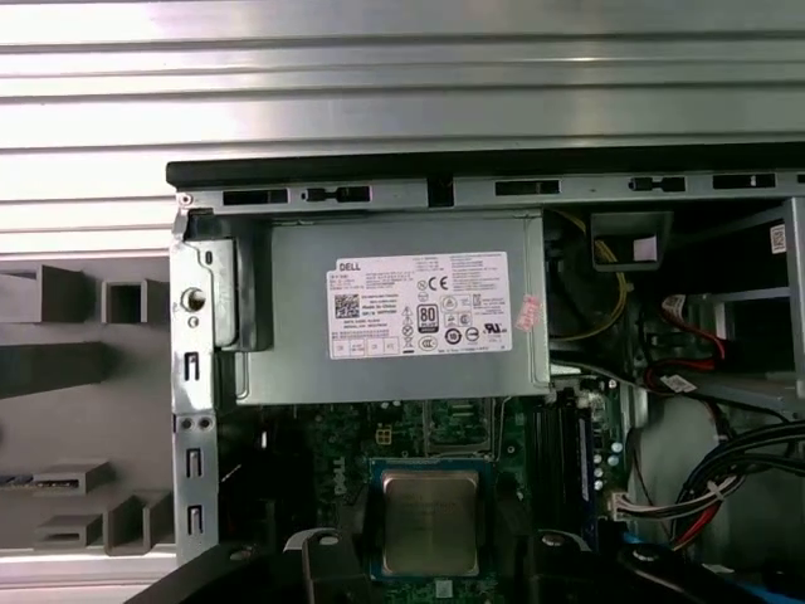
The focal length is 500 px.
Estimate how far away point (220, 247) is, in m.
0.202
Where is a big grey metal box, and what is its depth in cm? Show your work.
Location: (340, 349)
Edges: (271, 312), (544, 301)
Apparent span = √((544 − 271)² + (312 − 301)²) = 273 px
True span ≈ 11.7 cm
Distance = focal length × true span / apparent span = 500 × 11.7 / 273 = 21.4 cm
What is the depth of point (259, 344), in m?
0.205
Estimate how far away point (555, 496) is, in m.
0.344
